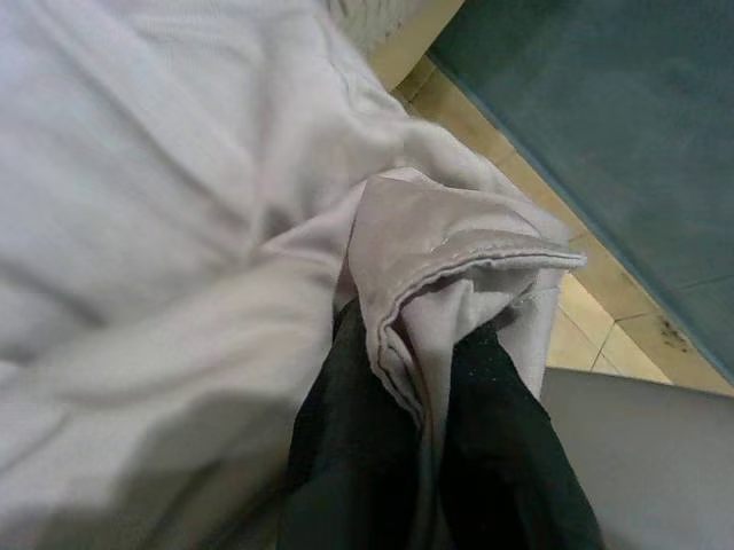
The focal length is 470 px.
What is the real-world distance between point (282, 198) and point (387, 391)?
56mm

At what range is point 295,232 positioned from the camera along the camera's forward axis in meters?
0.10

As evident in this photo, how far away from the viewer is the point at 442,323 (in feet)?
0.20

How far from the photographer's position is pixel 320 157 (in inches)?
4.08

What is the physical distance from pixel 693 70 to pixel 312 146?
0.66m

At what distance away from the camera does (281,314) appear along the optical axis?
88 millimetres

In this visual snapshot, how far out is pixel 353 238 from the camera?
0.09 meters

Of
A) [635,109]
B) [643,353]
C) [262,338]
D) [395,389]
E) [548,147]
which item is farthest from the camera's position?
[643,353]

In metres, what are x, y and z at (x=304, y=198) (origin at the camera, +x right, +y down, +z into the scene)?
(-0.014, -0.017, 0.102)

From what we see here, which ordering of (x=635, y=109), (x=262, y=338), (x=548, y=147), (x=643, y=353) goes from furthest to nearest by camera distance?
1. (x=643, y=353)
2. (x=548, y=147)
3. (x=635, y=109)
4. (x=262, y=338)

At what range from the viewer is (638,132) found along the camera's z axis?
0.67m

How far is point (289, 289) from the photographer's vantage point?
0.306 ft

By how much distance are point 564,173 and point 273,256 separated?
807mm

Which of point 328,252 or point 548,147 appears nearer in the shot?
point 328,252

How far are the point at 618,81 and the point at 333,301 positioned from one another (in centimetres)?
69.4

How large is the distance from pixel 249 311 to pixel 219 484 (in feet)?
0.10

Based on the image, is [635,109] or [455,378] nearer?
[455,378]

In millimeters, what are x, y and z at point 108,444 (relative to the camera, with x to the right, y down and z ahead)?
(-37, 24, 66)

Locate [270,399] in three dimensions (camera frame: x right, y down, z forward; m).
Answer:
(-0.016, 0.020, 0.074)

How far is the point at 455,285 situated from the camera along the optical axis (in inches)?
2.58

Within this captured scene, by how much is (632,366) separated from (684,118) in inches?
20.94

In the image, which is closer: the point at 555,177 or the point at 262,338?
the point at 262,338

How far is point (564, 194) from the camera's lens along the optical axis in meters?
0.83
